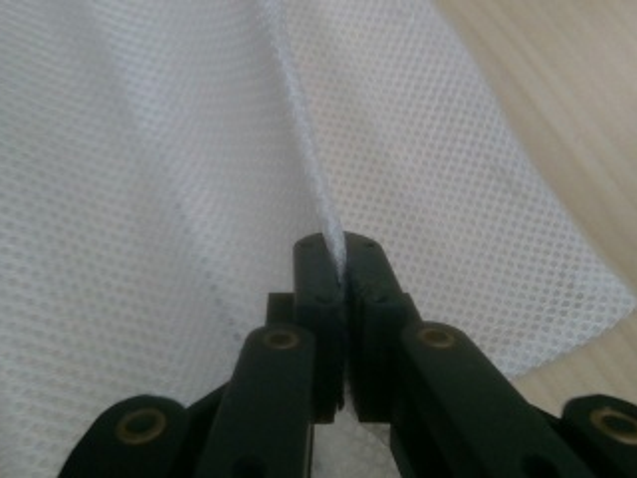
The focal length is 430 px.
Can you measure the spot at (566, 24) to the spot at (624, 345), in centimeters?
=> 14.0 centimeters
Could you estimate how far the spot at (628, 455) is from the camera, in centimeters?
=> 5.2 centimeters
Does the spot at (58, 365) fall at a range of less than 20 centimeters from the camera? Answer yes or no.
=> Yes
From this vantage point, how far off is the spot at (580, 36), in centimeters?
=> 19.8 centimeters
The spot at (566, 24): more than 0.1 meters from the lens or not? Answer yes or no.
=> Yes
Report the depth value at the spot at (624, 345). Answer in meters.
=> 0.174 meters
